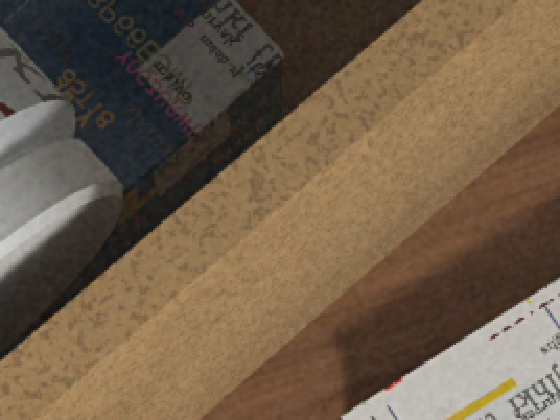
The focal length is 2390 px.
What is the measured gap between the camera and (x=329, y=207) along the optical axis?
0.477 metres

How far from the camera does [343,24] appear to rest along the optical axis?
0.621 metres

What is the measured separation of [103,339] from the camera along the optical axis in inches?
16.75

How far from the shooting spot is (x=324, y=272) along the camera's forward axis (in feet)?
1.800

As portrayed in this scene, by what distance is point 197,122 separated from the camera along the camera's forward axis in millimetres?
534

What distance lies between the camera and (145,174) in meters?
0.531

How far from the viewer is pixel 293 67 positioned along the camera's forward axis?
0.617 metres
